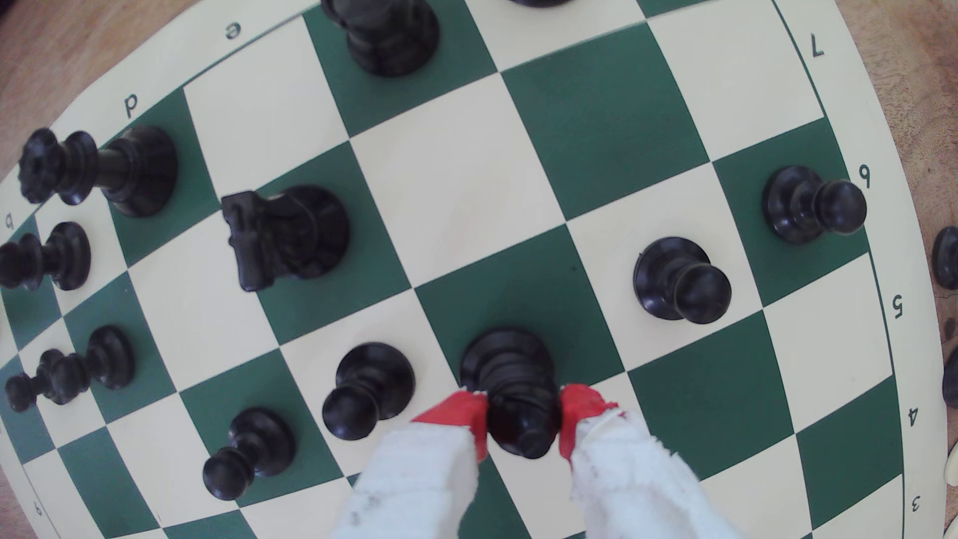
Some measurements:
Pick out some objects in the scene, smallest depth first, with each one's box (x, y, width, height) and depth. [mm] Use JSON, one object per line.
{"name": "black chess pawn", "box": [5, 350, 65, 62], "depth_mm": 117}
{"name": "black chess pawn", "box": [222, 185, 128, 106], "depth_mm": 117}
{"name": "black chess pawn", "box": [460, 328, 101, 131], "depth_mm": 119}
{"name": "black chess pawn", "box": [19, 126, 159, 91], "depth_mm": 121}
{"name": "black chess pawn", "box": [762, 166, 105, 78], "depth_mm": 122}
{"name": "black chess pawn", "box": [322, 342, 94, 99], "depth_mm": 125}
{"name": "black chess pawn", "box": [633, 237, 98, 87], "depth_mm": 126}
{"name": "black chess pawn", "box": [0, 222, 91, 68], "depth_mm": 128}
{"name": "green and white chessboard", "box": [0, 0, 946, 539], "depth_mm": 132}
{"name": "black chess pawn", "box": [50, 325, 84, 76], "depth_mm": 132}
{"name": "black chess pawn", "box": [202, 408, 94, 93], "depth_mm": 133}

